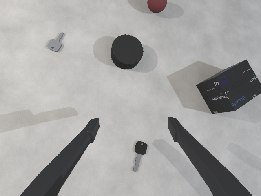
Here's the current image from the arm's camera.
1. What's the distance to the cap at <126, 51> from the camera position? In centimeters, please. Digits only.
26.5
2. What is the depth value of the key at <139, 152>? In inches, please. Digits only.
10.2
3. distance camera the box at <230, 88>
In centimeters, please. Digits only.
26.4
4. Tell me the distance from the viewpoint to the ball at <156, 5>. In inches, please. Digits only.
11.6
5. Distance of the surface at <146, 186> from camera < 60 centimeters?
Yes
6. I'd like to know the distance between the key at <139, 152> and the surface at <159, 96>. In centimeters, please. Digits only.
11.0
